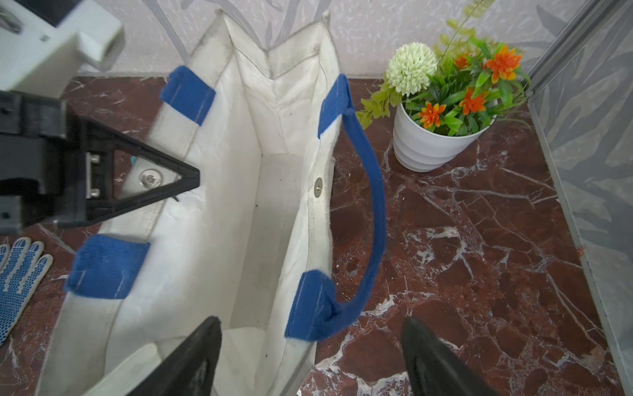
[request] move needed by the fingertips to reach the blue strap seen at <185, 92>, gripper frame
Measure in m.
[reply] left: 0.11 metres, up: 0.08 metres, forward: 0.15 metres
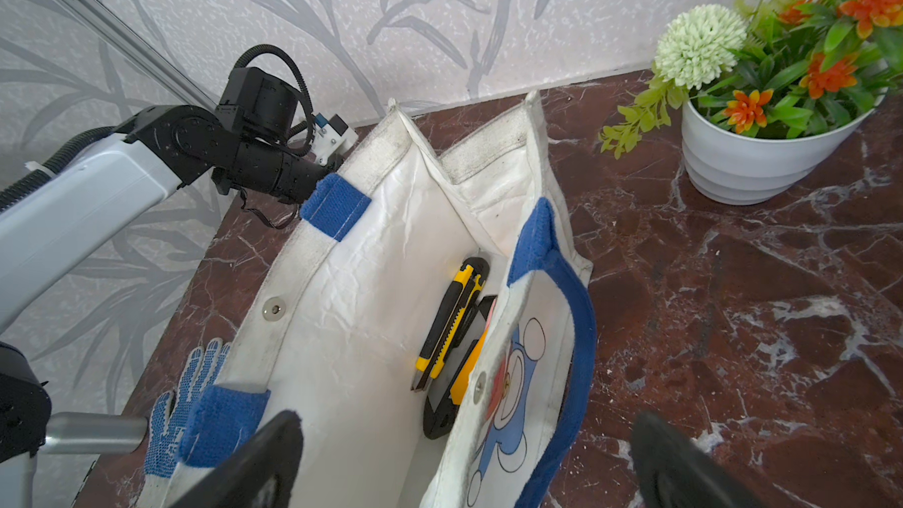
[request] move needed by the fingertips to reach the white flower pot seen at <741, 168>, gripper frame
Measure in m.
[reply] right: 0.25 metres, up: 0.00 metres, forward: 0.23 metres
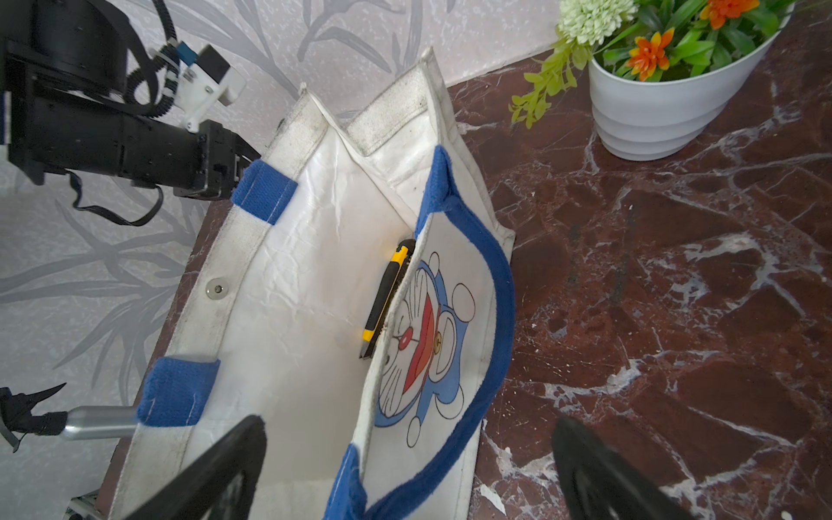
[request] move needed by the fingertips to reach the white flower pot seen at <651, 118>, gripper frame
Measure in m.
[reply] right: 0.22 metres, up: 0.08 metres, forward: 0.23 metres
